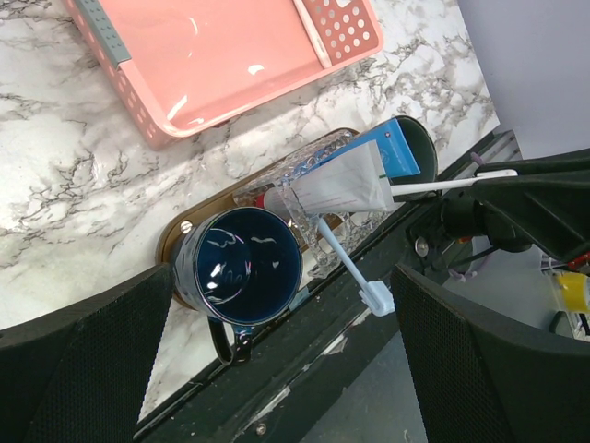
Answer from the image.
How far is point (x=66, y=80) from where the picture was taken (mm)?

307mm

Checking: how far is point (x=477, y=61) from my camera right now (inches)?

28.1in

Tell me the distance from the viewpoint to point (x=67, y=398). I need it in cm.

8.2cm

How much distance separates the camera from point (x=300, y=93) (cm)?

44.9cm

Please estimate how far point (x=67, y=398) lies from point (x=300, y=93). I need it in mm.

423mm

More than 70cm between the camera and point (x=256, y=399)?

no

